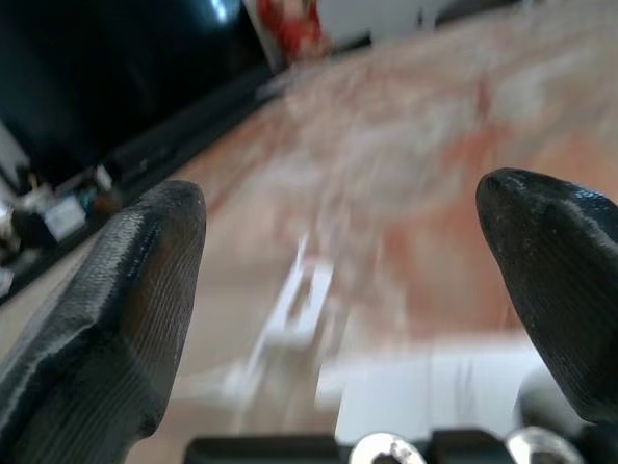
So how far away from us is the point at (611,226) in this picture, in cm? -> 6.5
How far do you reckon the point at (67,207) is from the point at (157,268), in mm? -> 1136
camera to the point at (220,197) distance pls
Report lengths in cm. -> 42.0
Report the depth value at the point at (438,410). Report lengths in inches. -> 4.7
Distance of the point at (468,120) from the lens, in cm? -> 35.1
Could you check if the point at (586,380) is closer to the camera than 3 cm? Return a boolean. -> False
